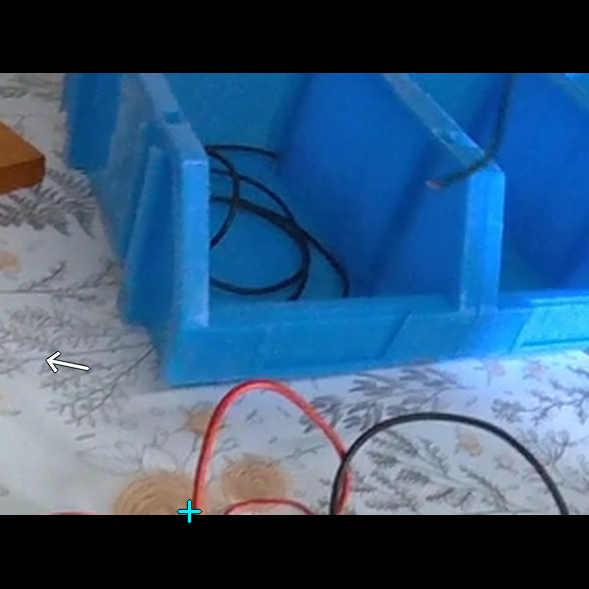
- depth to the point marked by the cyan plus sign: 32.0cm
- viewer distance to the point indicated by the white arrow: 36.0cm
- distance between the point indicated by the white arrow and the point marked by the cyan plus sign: 9.6cm
